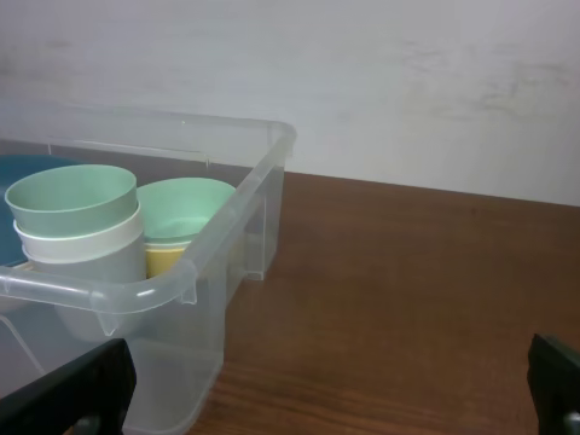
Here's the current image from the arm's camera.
Is the gripper more to the left than the green cup at x=181, y=201 is?
Answer:
No
Is the container at x=1, y=348 within a radius of 0.3 meters around the gripper fingertips?
Answer:
Yes
From this vantage point, how far off is the green cup at x=181, y=201 (metres)? Reply in plain English.
Answer:
Around 0.427 meters.
